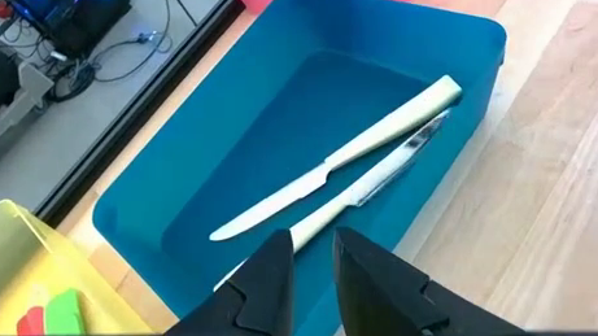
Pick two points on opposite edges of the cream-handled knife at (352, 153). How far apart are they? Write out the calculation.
True span ≈ 20.5 cm
Opposite edges: (226, 239), (456, 84)
Span in the image = √((456 - 226)² + (239 - 84)²) = 277 px
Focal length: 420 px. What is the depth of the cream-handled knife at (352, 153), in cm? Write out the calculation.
Depth = focal length × true span / span in the image = 420 × 20.5 / 277 = 31.1 cm
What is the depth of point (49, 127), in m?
2.10
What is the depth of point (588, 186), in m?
0.25
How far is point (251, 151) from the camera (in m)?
0.37
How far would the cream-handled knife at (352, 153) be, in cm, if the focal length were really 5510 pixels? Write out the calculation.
Depth = focal length × true span / span in the image = 5510 × 20.5 / 277 = 407.8 cm
